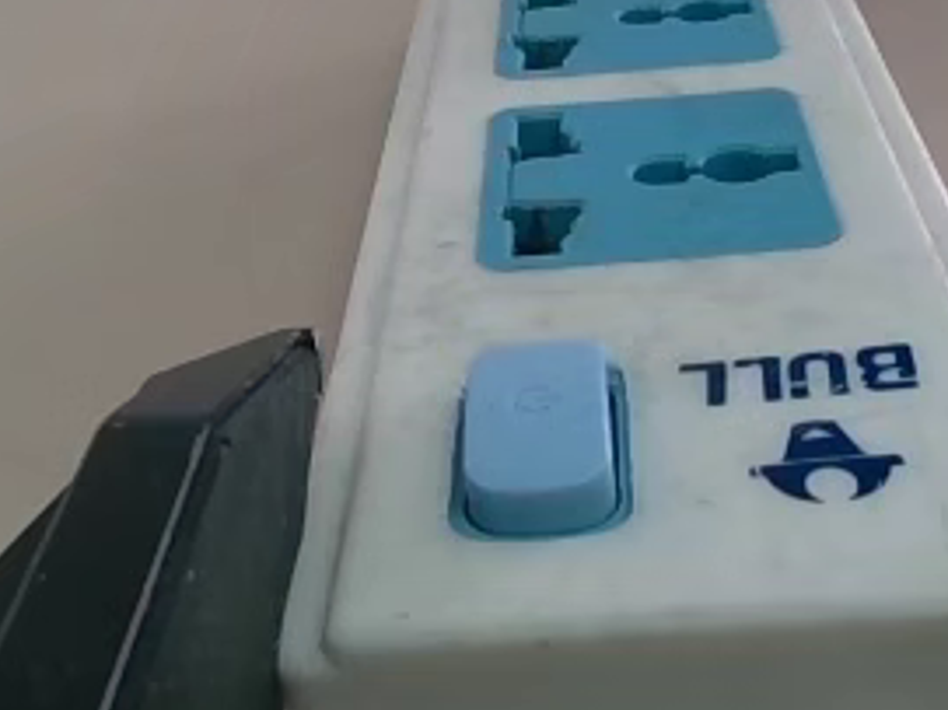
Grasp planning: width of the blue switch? 1.1 cm
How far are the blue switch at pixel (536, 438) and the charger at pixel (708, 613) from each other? 1.8 cm
